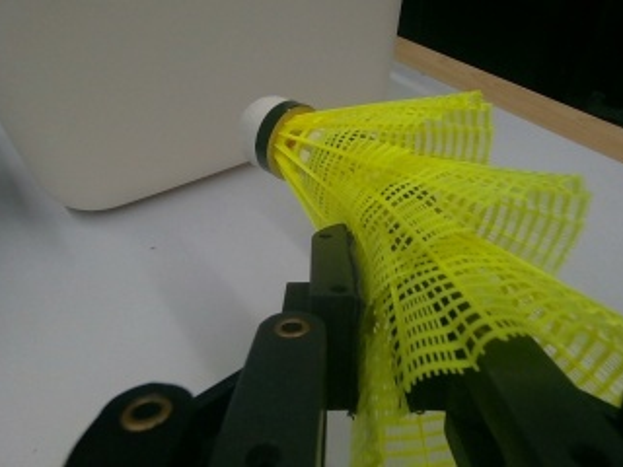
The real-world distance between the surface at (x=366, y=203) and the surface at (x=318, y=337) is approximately 0.040 m.
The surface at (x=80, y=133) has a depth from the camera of 0.215 m.
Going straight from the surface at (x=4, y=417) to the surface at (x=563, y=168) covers 0.336 m.
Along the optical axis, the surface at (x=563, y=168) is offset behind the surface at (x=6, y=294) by 0.074 m.
